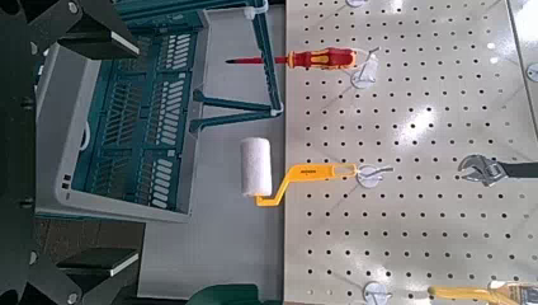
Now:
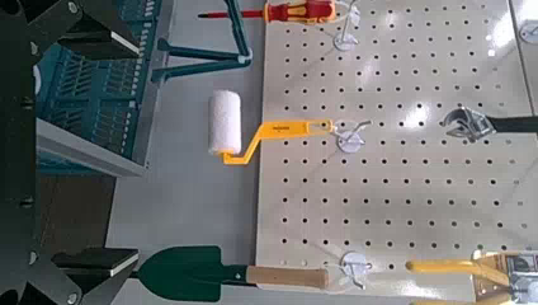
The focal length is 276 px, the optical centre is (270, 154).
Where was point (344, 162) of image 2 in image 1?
[364, 196]
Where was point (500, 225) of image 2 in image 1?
[512, 257]
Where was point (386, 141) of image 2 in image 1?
[403, 177]
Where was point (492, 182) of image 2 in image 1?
[504, 216]
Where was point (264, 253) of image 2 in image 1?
[292, 283]
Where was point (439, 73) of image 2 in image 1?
[451, 110]
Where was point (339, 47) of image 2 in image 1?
[356, 85]
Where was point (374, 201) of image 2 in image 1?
[393, 233]
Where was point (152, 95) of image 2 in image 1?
[192, 146]
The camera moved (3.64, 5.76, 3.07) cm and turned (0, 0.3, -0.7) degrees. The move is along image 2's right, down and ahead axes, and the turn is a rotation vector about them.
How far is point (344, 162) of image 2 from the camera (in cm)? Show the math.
In image 1: (364, 196)
Lens distortion: small
Without the rotation = (364, 196) rotated by (0, -0.3, 0.7) degrees = (362, 197)
Parallax in y = 197 − 162 = 35 px
Pixels from centre = 197 − 154 = 43 px
Depth = (focal length × move down − pixels from centre × move ahead) / parallax = (276 × 5.76 − 43 × 3.07) / 35 = (1589.76 − 132.01) / 35 = 1457.75 / 35 = 41.6 cm
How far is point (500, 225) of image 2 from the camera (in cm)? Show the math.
In image 1: (512, 257)
Lens distortion: small
Without the rotation = (512, 257) rotated by (0, -0.3, 0.7) degrees = (508, 259)
Parallax in y = 259 − 225 = 34 px
Pixels from centre = 259 − 154 = 105 px
Depth = (focal length × move down − pixels from centre × move ahead) / parallax = (276 × 5.76 − 105 × 3.07) / 34 = (1589.76 − 322.35) / 34 = 1267.41 / 34 = 37.3 cm
